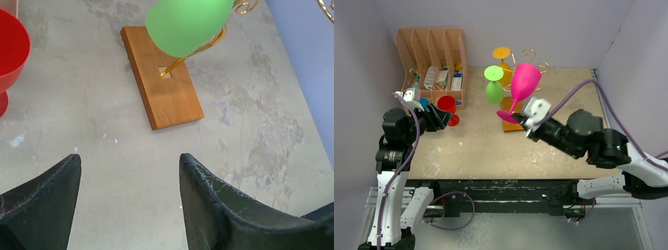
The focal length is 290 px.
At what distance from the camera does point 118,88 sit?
517 mm

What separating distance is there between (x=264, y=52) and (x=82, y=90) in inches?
22.26

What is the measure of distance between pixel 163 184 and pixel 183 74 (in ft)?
0.749

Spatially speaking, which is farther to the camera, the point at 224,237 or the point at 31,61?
the point at 31,61

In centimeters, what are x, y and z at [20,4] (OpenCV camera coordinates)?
(-25.2, -20.7, 45.7)

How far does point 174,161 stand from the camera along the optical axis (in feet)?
1.763

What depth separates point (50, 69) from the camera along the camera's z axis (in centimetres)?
45.4

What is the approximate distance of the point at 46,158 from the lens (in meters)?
0.412

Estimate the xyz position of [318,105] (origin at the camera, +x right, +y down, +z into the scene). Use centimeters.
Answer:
(44.4, -5.7, 86.6)

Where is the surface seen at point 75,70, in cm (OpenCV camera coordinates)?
(-16.0, -9.4, 47.8)

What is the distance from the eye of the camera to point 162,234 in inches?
18.93

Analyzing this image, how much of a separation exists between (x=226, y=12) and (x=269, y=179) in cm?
45.7

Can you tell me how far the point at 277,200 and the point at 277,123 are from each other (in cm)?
19.8

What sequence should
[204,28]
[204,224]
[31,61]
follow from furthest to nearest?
[31,61]
[204,28]
[204,224]

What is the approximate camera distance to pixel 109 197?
0.449 meters

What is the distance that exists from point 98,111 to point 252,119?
388 millimetres

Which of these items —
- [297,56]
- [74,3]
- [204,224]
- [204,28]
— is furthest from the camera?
[297,56]

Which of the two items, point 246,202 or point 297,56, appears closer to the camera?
point 246,202

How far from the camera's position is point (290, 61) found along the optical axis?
89.2 cm

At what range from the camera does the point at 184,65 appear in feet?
1.967

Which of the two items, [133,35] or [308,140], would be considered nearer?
[133,35]

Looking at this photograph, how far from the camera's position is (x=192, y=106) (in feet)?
1.881

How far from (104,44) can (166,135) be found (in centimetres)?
20.9
